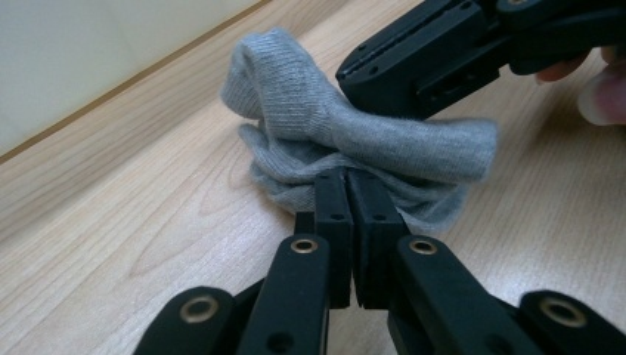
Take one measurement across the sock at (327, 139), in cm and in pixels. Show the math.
Physical size ≈ 8.1 cm
Endpoints: (220, 92), (464, 199)
Size in pixels = √((464 - 220)² + (199 - 92)²) = 266 px
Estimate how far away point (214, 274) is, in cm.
11.0
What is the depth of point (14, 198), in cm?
12.7
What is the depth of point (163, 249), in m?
0.115
